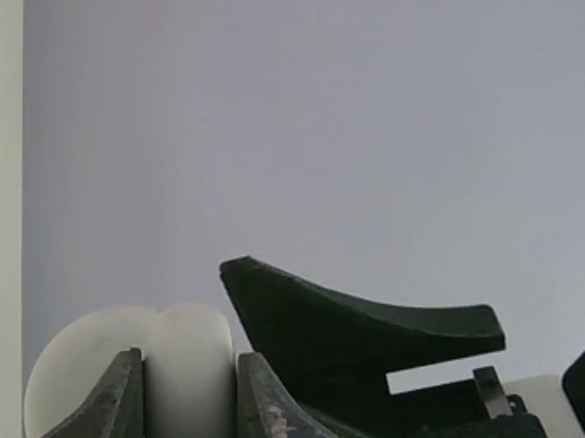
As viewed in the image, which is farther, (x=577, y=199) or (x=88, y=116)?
(x=577, y=199)

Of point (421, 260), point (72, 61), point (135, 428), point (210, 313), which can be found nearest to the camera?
point (135, 428)

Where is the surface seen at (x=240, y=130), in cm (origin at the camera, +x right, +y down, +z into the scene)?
(-6.3, -10.3, 80.7)

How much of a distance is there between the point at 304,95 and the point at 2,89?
35.1cm

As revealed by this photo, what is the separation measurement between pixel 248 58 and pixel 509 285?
0.420m

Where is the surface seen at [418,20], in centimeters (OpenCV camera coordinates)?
(14.4, -23.2, 84.5)

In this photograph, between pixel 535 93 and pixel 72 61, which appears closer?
pixel 72 61

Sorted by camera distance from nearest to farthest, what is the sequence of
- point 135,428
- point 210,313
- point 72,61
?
point 135,428 → point 210,313 → point 72,61

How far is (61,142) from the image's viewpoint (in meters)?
0.766

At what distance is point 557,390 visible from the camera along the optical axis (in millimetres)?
291

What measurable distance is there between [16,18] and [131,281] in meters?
0.312

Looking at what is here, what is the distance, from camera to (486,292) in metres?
0.867

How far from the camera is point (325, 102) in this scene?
826 mm

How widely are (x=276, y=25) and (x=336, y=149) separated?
0.159m

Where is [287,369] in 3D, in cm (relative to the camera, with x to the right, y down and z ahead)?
(-0.3, 6.2, 28.0)

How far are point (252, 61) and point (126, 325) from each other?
2.256 ft

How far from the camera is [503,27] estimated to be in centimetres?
86.4

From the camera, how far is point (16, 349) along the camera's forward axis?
68.5 cm

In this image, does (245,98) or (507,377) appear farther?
(507,377)

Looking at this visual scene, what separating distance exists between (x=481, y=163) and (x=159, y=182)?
0.387 meters

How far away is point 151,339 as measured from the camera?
0.145 m

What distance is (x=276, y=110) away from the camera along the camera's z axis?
0.815m

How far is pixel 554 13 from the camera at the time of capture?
2.872 ft
